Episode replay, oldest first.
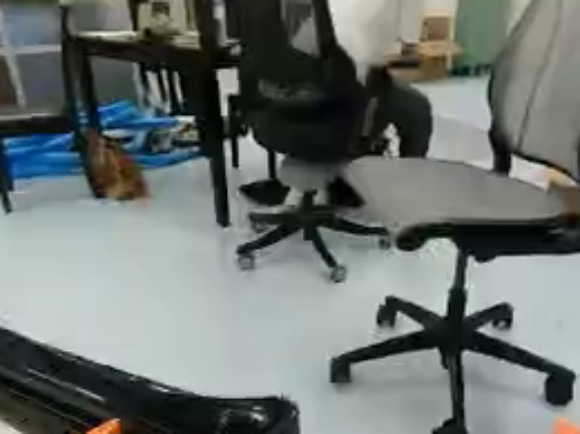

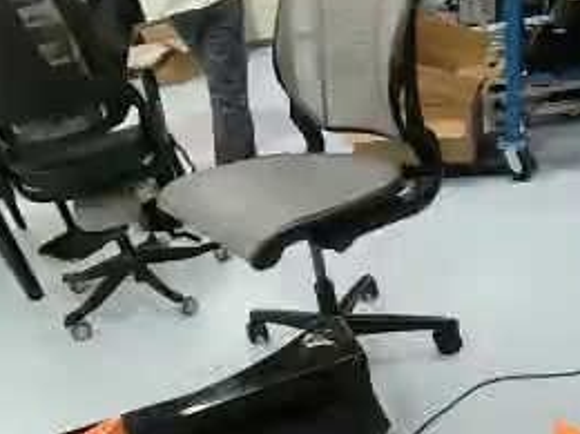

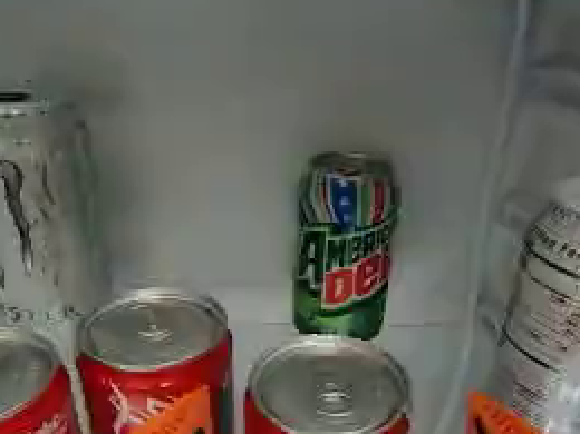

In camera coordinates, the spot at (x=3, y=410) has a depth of 16 cm.
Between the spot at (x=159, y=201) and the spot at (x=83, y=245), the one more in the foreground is the spot at (x=83, y=245).
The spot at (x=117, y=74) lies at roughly 35 cm from the camera.
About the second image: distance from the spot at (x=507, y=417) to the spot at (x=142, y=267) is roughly 140 cm
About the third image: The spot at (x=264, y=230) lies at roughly 39 cm from the camera.
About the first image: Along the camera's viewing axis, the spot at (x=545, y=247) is 108 cm out.
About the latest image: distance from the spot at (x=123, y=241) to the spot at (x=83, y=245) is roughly 7 cm
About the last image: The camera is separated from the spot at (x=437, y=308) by 41 cm.
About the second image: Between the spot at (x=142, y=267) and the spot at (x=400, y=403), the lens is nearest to the spot at (x=400, y=403).
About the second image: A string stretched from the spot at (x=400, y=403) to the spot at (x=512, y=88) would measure 148 cm.
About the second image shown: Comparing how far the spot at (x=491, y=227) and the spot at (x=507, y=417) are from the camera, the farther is the spot at (x=491, y=227).
